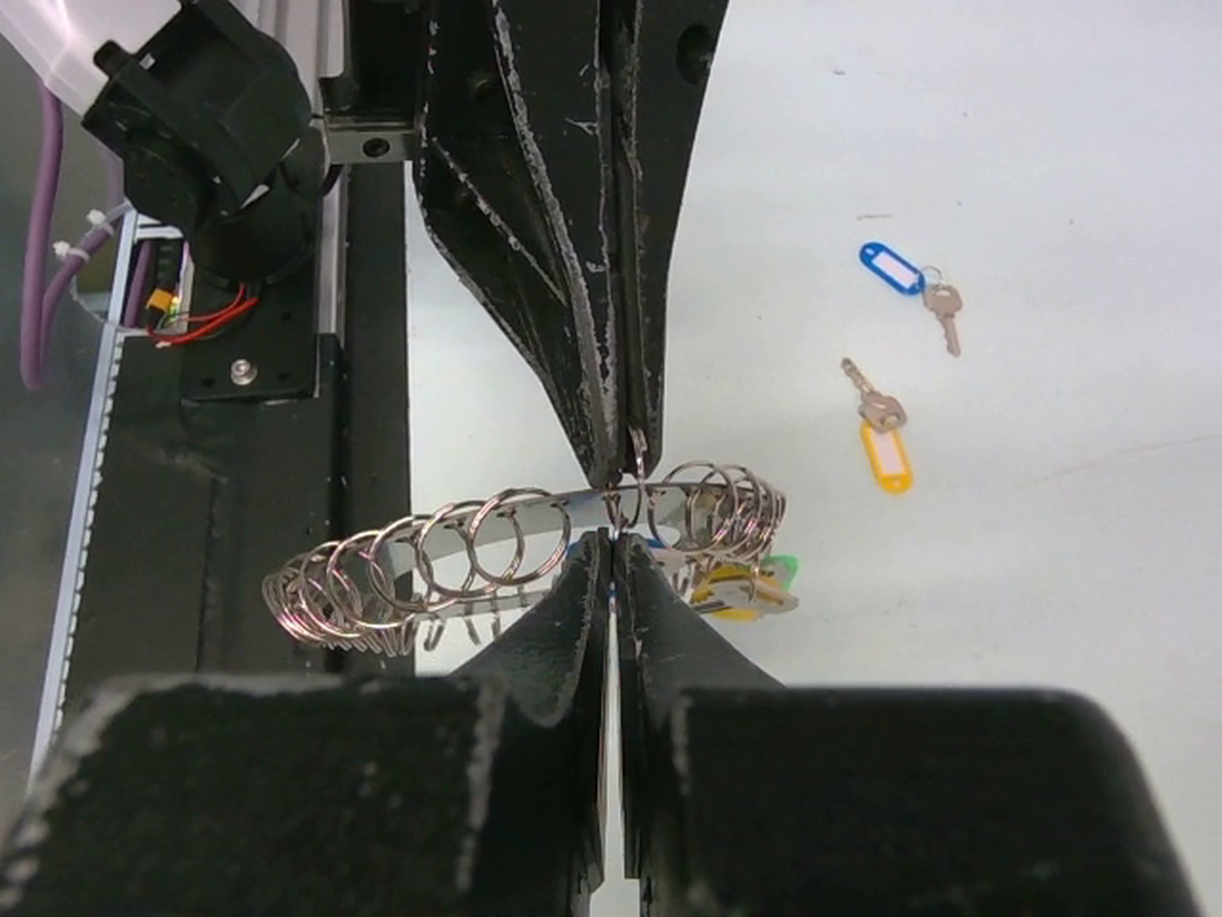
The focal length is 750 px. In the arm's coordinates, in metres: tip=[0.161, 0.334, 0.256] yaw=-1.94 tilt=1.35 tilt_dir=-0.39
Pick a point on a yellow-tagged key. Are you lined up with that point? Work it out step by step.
Yellow-tagged key: pixel (884, 447)
Where the gripper would land if lowered vertically: (574, 718)
Gap right in the image ≈ 0.178 m
Gap up in the image ≈ 0.152 m
Image right, in the arm's axes = (cos(yaw), sin(yaw)) = (cos(-1.94), sin(-1.94)) = (-0.361, -0.933)
Image up, in the arm's axes = (-sin(yaw), cos(yaw)) = (0.933, -0.361)
Move = gap right × image right + gap up × image up = 0.178 × (-0.361, -0.933) + 0.152 × (0.933, -0.361) = (0.078, -0.221) m
Goal = tip + move = (0.161, 0.334) + (0.078, -0.221) = (0.239, 0.113) m
Length of the move = √(0.078² + (-0.221)²) = 0.234 m
Lined up (within 0.02 m)? 0.234 ≥ 0.02, so no
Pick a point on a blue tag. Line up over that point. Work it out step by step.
Blue tag: pixel (902, 276)
Where the gripper would land if lowered vertically: (574, 718)
Gap right in the image ≈ 0.209 m
Gap up in the image ≈ 0.276 m
Image right, in the arm's axes = (cos(yaw), sin(yaw)) = (cos(-1.94), sin(-1.94)) = (-0.361, -0.933)
Image up, in the arm's axes = (-sin(yaw), cos(yaw)) = (0.933, -0.361)
Move = gap right × image right + gap up × image up = 0.209 × (-0.361, -0.933) + 0.276 × (0.933, -0.361) = (0.182, -0.295) m
Goal = tip + move = (0.161, 0.334) + (0.182, -0.295) = (0.343, 0.039) m
Length of the move = √(0.182² + (-0.295)²) = 0.347 m
Lined up before moving (within 0.02 m)? 0.347 ≥ 0.02, so no
